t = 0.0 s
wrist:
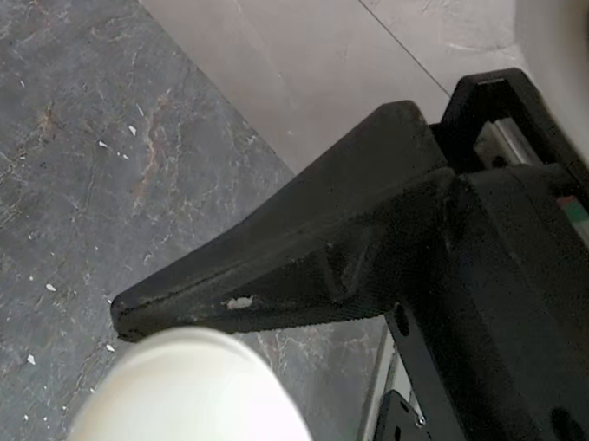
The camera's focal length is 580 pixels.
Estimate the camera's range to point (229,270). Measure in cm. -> 12.3 cm
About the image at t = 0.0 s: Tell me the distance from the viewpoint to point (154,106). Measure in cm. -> 58.4 cm
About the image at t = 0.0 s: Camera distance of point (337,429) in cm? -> 53.3 cm
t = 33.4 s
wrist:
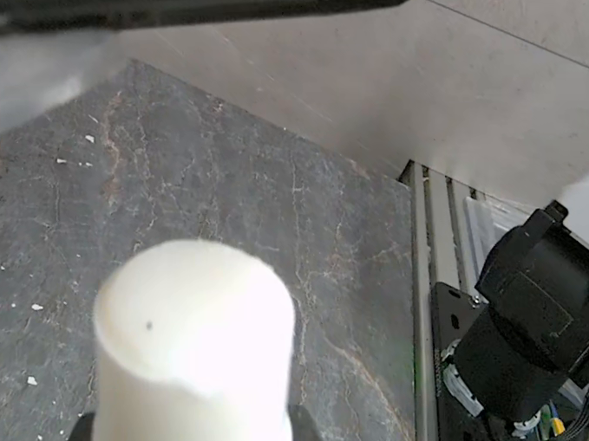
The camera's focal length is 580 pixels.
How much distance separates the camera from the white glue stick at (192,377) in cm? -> 6.0 cm
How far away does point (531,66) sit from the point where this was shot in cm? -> 66.7 cm
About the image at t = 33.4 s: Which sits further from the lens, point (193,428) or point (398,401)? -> point (398,401)
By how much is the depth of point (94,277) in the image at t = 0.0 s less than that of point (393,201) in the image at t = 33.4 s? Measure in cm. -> 23.6 cm
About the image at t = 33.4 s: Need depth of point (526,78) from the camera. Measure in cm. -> 67.5 cm
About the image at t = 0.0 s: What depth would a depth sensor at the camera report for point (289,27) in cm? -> 70.3 cm
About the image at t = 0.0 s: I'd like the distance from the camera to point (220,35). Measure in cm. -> 73.0 cm
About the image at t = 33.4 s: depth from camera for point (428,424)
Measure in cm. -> 44.8 cm
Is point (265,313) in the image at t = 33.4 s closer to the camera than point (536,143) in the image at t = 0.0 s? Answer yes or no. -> yes
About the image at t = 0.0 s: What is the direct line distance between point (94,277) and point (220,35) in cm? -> 41.1 cm
